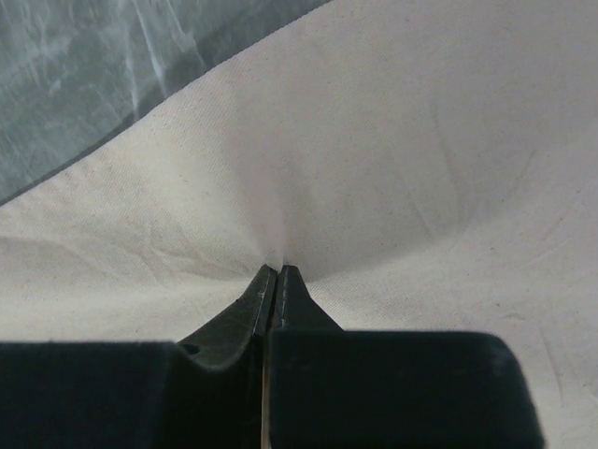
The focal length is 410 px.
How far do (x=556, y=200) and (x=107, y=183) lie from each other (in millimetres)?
161

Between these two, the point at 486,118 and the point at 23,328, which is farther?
the point at 23,328

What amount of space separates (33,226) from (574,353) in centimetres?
21.6

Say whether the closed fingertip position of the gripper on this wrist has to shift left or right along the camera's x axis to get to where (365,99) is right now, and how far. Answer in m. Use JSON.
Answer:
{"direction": "right", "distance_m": 0.029}

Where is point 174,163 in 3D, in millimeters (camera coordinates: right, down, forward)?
(-44, -21, 141)

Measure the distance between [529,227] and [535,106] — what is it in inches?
1.71

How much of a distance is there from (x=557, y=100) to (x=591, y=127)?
0.017 metres

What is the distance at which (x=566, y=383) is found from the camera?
16.8cm

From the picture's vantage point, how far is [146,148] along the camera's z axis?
5.47 inches

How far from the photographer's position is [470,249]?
5.95 inches

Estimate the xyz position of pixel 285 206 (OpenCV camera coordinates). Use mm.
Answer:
(-5, -7, 145)

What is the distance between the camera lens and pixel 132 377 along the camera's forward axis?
0.032 m

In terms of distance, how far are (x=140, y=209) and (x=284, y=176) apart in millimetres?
53

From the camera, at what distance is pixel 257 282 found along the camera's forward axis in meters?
0.120

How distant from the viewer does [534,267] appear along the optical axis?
6.06 inches

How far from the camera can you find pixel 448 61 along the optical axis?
0.132 m

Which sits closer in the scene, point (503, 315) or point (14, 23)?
point (14, 23)

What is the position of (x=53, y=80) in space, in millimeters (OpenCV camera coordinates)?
(-81, -47, 132)

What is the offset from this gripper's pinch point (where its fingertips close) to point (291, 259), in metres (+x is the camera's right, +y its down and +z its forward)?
(0.003, -0.005, 0.002)

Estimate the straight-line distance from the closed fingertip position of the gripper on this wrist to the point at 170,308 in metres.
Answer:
0.047

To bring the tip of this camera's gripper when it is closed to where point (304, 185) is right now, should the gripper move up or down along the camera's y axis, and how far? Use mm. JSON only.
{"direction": "up", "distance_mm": 32}

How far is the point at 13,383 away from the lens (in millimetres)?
31

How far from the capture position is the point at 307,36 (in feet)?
0.422

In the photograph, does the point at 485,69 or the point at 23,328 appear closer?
the point at 485,69

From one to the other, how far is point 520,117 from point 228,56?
0.329 ft
